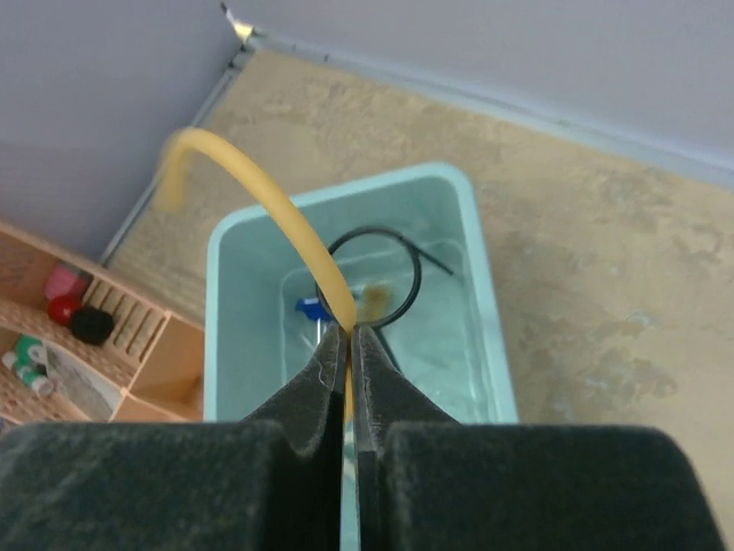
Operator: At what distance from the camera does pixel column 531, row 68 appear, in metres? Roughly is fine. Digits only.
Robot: 0.48
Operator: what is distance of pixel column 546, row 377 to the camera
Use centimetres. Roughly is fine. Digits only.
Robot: 43
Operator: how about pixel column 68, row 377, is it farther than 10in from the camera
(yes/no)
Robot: yes
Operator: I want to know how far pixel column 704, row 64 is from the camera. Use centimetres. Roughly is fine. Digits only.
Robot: 38
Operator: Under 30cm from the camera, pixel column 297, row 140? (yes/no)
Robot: no
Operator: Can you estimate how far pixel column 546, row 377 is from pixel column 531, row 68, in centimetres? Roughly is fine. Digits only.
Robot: 29
